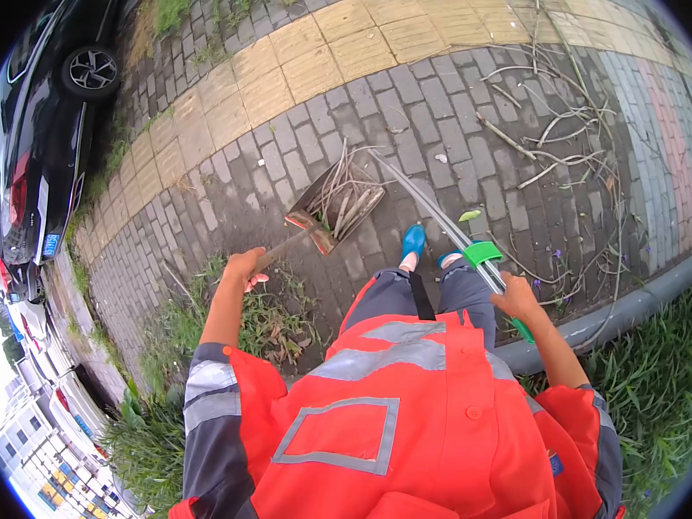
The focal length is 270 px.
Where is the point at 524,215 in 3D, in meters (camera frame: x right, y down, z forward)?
(0.817, -0.210, 1.011)

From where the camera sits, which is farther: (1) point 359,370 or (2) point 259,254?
(2) point 259,254

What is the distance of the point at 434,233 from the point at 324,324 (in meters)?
0.741

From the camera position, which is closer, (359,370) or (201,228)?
(359,370)

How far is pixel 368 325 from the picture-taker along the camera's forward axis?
15.76 inches

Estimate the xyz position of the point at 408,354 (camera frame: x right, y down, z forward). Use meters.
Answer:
(0.070, 0.106, 0.278)

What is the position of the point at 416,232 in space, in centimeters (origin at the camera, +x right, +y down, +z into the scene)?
(30.5, -11.8, 112.0)

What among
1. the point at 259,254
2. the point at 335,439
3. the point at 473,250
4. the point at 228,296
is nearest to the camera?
the point at 335,439

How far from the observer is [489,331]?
0.551 m

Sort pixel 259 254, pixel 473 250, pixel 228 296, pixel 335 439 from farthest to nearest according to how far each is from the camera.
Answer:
pixel 473 250, pixel 259 254, pixel 228 296, pixel 335 439

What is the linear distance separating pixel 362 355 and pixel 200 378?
0.228 m

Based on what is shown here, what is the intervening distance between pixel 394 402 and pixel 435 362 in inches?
3.24

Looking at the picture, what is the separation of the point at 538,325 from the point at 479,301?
0.250m

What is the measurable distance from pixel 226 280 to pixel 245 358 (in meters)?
0.132

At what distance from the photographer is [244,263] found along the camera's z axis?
45.2 cm

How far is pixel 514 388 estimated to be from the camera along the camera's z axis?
22.0cm

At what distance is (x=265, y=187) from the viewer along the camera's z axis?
1.251 metres

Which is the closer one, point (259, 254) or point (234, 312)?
point (234, 312)

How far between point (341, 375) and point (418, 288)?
306mm

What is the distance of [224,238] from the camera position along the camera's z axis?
140.0 centimetres

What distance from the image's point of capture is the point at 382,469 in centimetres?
15.7

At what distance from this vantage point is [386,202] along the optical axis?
1143mm

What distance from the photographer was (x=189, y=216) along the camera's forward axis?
4.556 ft
